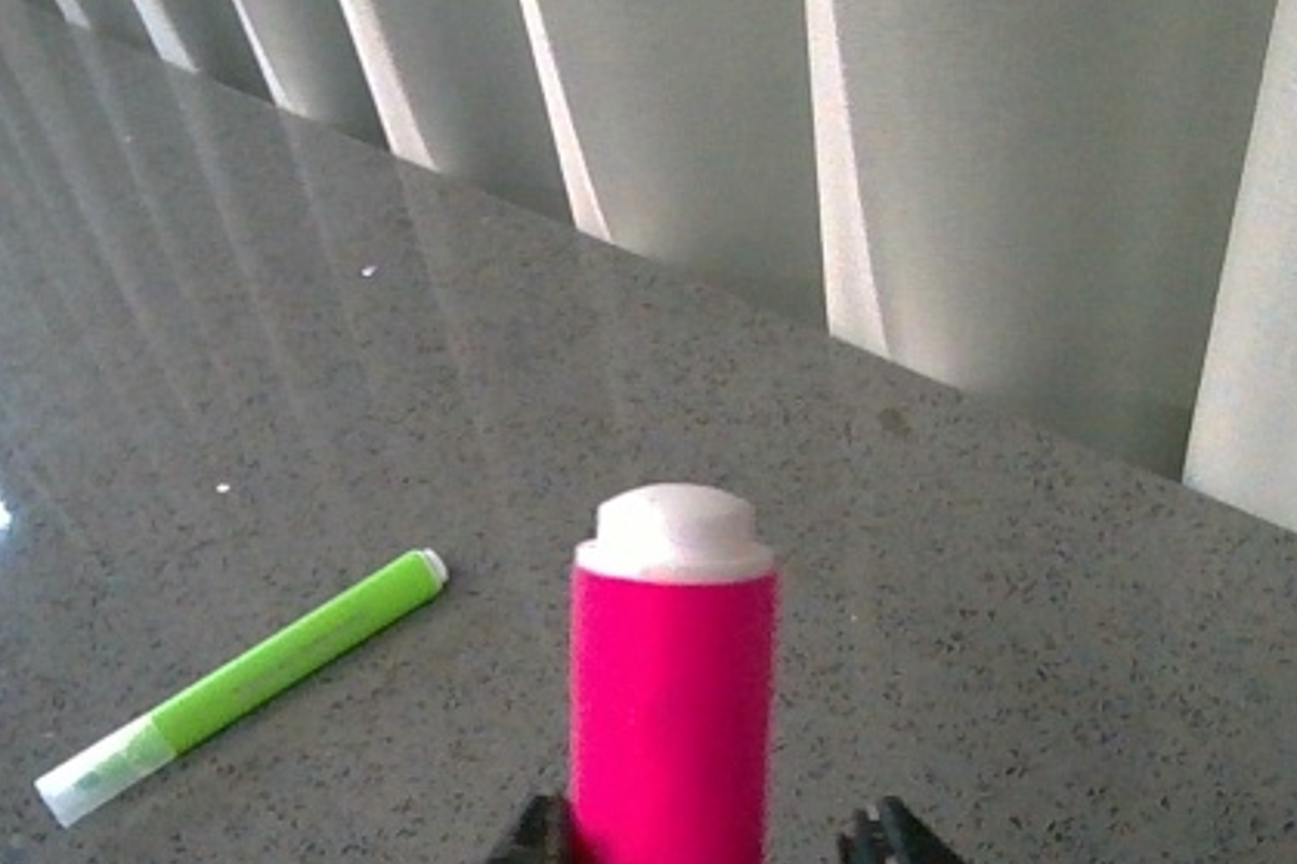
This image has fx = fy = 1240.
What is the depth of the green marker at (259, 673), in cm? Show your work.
Actual span ≈ 13.6 cm
Opposite edges: (50, 804), (442, 560)
Span in the image = √((442 - 50)² + (804 - 560)²) = 462 px
Depth = focal length · actual span / span in the image = 1240 · 13.6 / 462 = 36.5 cm
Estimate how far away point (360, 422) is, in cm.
47.7
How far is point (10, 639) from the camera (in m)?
0.421
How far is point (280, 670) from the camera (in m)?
0.374
